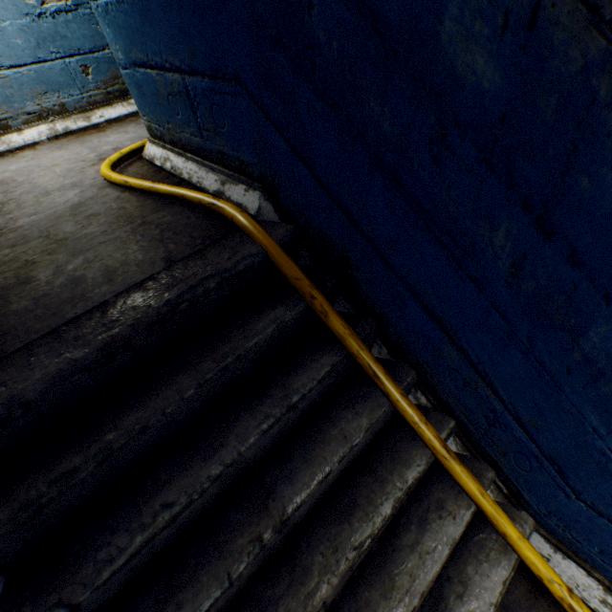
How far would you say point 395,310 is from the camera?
1.38 meters

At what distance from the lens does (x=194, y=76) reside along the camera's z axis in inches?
59.0

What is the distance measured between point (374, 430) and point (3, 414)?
4.59 ft

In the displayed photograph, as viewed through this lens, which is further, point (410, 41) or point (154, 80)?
point (154, 80)

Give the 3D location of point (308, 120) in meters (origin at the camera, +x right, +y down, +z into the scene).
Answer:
(0.01, -0.68, 1.13)

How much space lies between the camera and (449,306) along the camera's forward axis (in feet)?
3.70

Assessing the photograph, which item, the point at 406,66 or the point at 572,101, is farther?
the point at 406,66

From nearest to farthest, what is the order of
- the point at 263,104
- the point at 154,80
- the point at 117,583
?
1. the point at 117,583
2. the point at 263,104
3. the point at 154,80

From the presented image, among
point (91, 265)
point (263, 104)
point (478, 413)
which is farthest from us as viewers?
point (91, 265)

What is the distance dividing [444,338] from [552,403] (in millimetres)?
395

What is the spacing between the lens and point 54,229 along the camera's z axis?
1.88 m

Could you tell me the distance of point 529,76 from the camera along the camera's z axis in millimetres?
627

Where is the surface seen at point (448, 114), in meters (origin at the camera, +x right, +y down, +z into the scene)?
(0.36, -0.49, 0.78)

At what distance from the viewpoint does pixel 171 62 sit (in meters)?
1.58

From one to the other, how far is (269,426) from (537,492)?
1.24 meters

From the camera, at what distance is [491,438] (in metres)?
1.39

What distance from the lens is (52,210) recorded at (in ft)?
6.82

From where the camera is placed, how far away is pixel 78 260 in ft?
5.29

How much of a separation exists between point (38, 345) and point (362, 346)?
132cm

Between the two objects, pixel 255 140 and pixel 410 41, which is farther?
pixel 255 140

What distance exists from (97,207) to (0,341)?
1.14 m

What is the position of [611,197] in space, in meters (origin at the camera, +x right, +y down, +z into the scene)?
(0.64, -0.23, 0.64)

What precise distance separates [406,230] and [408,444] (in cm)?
101
